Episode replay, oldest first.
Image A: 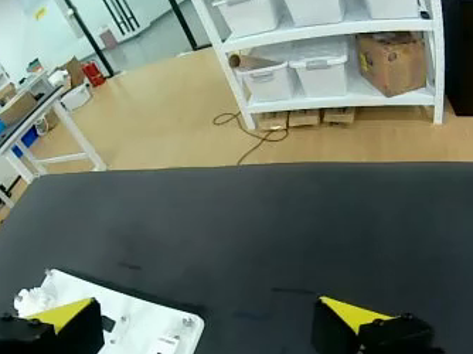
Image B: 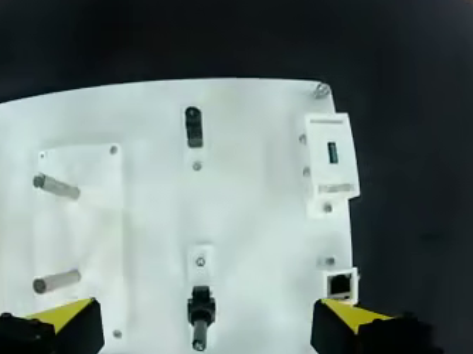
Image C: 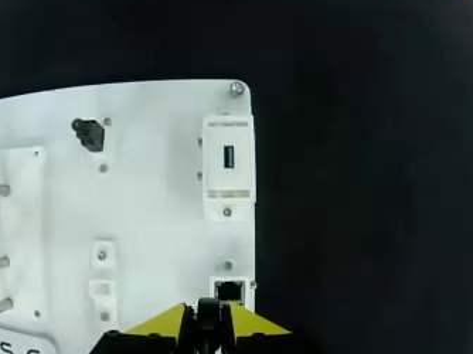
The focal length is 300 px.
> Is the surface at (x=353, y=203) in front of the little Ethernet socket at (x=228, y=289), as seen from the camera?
no
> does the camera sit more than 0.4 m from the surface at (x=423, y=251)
no
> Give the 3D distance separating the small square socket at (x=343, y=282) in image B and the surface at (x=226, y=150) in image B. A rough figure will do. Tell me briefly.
Roughly 0.1 m in a straight line.
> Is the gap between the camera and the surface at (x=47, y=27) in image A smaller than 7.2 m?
yes
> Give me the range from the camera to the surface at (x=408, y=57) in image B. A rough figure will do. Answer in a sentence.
I'd say 0.2 m.
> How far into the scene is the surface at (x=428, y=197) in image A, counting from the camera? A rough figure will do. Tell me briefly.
0.3 m from the camera.
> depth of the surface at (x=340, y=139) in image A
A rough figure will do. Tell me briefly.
Close to 1.4 m.
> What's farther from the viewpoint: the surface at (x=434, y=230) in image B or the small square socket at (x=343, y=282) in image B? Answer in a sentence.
The more distant is the surface at (x=434, y=230) in image B.
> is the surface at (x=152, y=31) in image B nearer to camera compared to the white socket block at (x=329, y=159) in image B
no
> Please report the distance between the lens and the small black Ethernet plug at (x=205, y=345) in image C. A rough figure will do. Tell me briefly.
0.1 m from the camera.
